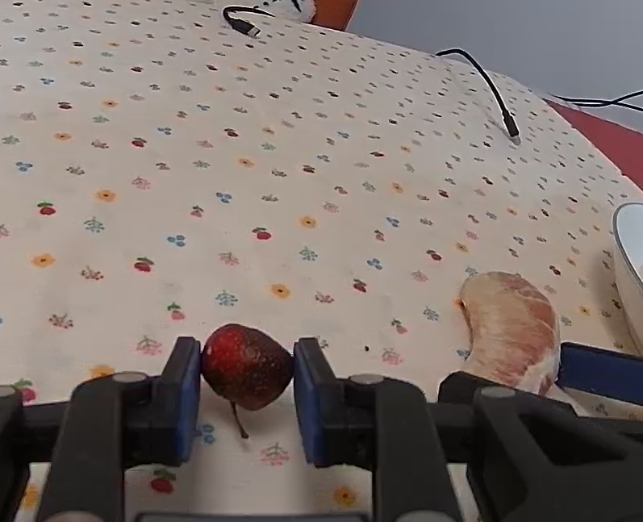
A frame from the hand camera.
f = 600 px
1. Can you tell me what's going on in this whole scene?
A black gripper with blue pads is pinching a small dark red fruit with a thin stem over a patterned tablecloth. Off to the right there is a pale, curved piece of fruit and the edge of a white bowl or dish. Black cables lie toward the far side of the table, with a plain grey wall behind.
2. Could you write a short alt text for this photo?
A robotic gripper holds a small dark red fruit above a cream tablecloth with a floral and fruit pattern.
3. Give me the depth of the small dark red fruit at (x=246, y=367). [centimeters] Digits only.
14.8
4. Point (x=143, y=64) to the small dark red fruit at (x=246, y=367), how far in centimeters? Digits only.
26.1
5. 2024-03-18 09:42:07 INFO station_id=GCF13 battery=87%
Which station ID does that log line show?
GCF13
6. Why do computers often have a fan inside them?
A fan moves air over hot parts like the processor so they don't overheat.
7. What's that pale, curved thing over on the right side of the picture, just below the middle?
It looks like a peeled segment of citrus fruit, pale with pinkish patches.
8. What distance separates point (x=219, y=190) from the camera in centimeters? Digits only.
26.7
